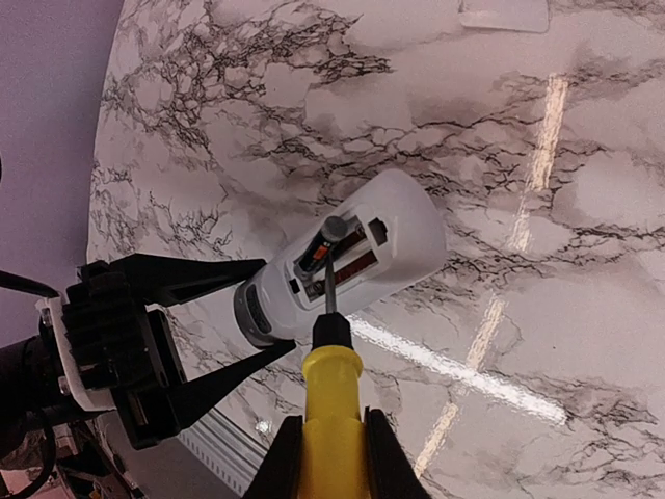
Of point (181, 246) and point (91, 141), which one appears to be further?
point (91, 141)

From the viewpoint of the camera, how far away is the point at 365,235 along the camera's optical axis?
0.458ft

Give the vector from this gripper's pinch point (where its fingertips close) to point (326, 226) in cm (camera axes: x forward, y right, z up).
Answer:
(4.7, -0.1, 5.9)

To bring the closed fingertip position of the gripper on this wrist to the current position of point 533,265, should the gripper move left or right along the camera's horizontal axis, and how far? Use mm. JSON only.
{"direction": "right", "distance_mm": 126}

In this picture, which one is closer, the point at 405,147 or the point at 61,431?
the point at 405,147

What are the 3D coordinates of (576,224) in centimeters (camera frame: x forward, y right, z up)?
(17.6, 14.9, 1.3)

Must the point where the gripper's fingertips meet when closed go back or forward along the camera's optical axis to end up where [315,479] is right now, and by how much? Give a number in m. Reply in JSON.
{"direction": "back", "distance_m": 0.026}

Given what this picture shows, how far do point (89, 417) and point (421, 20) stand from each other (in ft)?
1.100

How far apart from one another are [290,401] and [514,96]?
0.313 meters

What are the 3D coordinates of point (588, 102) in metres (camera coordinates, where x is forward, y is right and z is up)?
(0.161, 0.158, 0.086)

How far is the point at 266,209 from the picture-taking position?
31.0cm

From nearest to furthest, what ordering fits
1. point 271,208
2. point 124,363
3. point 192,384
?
point 124,363 → point 192,384 → point 271,208

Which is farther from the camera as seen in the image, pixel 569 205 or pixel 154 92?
pixel 154 92

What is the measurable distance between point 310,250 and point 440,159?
119mm

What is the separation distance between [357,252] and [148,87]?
1.418 ft

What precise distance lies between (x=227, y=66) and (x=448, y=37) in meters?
0.222

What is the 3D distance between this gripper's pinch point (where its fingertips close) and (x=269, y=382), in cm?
25.7

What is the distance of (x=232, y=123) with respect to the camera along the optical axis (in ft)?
1.067

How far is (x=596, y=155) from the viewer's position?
16.4 cm

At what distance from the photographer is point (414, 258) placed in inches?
5.22

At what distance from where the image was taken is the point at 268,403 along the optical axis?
337 mm

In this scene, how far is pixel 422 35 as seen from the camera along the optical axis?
214 millimetres

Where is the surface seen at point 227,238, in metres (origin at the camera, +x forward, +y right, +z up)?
(0.343, -0.095, 0.008)

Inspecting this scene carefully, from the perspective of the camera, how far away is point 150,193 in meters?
0.424

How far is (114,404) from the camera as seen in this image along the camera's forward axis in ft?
0.472

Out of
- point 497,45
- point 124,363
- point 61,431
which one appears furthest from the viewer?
point 61,431

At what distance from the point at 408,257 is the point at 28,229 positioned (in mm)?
725
